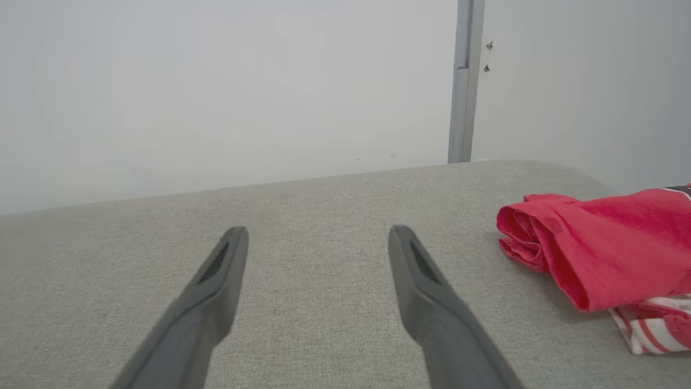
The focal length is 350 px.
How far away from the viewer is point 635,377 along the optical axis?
0.210 m

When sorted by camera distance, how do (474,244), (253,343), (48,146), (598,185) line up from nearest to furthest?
1. (253,343)
2. (474,244)
3. (598,185)
4. (48,146)

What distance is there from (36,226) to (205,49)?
0.343 m

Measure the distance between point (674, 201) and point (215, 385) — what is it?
347 millimetres

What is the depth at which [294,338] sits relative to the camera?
0.236 meters

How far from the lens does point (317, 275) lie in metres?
0.285

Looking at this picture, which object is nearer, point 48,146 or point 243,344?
point 243,344

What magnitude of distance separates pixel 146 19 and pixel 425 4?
0.433 metres

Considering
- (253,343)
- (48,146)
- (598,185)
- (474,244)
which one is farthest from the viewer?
(48,146)

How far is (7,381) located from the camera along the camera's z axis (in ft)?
0.693

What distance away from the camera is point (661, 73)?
675 millimetres

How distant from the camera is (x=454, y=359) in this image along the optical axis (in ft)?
0.221

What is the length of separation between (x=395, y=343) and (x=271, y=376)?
0.081 metres

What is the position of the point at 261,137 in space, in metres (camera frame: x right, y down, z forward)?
(-0.149, -0.102, 0.602)

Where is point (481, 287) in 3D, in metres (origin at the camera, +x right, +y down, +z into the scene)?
(0.101, 0.069, 0.273)

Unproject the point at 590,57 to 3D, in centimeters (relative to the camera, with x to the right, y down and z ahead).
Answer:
(44.1, -24.8, 64.6)

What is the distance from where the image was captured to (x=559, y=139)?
2.345 feet

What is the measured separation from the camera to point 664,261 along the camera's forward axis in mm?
235

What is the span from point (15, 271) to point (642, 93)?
3.304 ft

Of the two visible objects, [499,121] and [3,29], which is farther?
[499,121]

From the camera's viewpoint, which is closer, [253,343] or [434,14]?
[253,343]

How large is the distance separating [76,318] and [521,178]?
478 mm

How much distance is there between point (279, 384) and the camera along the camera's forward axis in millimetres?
210
